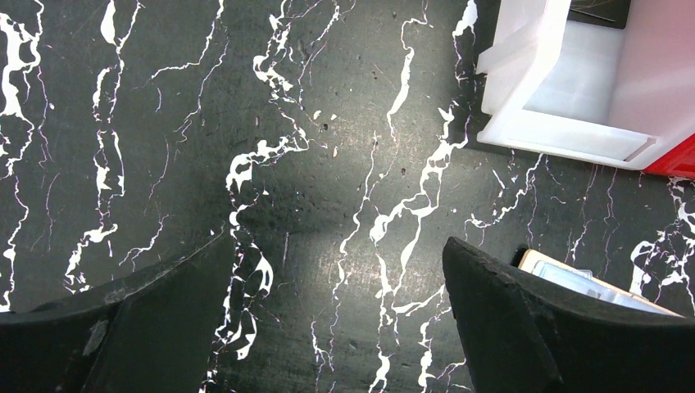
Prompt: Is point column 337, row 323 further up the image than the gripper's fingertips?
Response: No.

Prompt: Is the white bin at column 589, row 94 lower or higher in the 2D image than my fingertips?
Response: The white bin at column 589, row 94 is higher in the 2D image.

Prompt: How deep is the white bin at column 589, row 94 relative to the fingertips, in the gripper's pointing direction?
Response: Moving straight along its axis, the tool tip reaches the level of the white bin after 0.147 meters.

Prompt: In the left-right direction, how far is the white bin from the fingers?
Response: Measured sideways from the fingers, the position of the white bin is 0.189 meters right.

